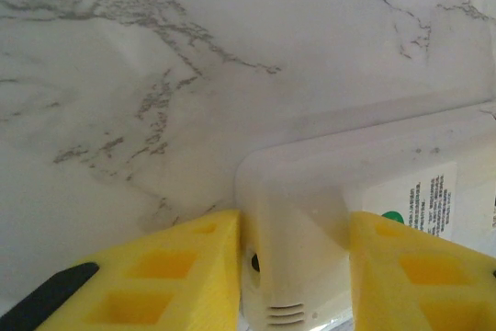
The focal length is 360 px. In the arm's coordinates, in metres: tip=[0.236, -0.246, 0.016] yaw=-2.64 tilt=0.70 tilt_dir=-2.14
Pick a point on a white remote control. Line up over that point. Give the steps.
White remote control: pixel (386, 176)
Spot straight below the gripper: (296, 230)
Gap right in the picture ≈ 0.022 m
Gap up in the picture ≈ 0.014 m
Picture right, in the arm's axes = (cos(yaw), sin(yaw)) = (cos(-2.64), sin(-2.64)) = (-0.877, -0.481)
Picture up, in the arm's axes = (-sin(yaw), cos(yaw)) = (0.481, -0.877)
Move = gap right * picture right + gap up * picture up = 0.022 * (-0.877, -0.481) + 0.014 * (0.481, -0.877) = (-0.013, -0.023) m
Goal = tip + move = (0.236, -0.246) + (-0.013, -0.023) = (0.223, -0.269) m
Length of the move = sqrt((-0.013)^2 + (-0.023)^2) = 0.026 m
Already lined up (within 0.02 m)? 0.026 >= 0.02, so no
